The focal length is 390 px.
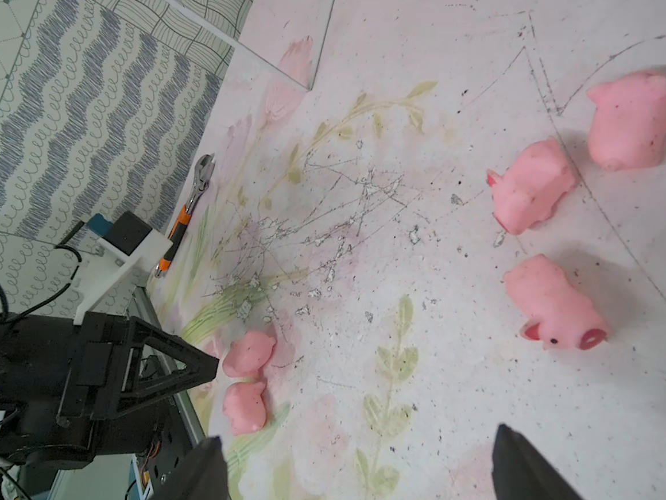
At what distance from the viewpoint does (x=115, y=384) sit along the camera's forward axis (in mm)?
290

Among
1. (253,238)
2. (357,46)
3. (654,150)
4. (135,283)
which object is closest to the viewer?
(654,150)

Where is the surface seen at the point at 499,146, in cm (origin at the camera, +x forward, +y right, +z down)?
(23.5, 10.5, -6.1)

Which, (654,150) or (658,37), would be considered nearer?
(654,150)

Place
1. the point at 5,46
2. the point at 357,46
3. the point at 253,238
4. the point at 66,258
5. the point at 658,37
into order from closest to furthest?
the point at 658,37, the point at 357,46, the point at 253,238, the point at 5,46, the point at 66,258

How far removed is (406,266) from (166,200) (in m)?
0.59

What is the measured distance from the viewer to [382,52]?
349 millimetres

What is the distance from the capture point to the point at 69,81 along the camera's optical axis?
599mm

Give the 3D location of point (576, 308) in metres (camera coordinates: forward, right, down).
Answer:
(0.159, 0.104, 0.023)

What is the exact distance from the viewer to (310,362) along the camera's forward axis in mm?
321

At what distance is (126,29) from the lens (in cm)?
61.9

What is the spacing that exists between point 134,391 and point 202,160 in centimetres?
38.9

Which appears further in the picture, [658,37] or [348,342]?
[348,342]

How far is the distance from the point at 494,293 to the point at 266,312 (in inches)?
9.34

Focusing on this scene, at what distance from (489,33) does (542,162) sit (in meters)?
0.13

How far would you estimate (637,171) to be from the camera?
0.574ft

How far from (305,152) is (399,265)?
0.19 metres

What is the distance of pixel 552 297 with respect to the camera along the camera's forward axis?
16.4cm

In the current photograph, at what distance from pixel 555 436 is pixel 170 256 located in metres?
0.58

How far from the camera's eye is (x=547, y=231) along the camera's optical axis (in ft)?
0.66

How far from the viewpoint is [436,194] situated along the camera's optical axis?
0.863 ft

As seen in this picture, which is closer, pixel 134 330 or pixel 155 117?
pixel 134 330

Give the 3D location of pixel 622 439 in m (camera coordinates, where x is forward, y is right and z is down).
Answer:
(0.159, 0.123, 0.075)
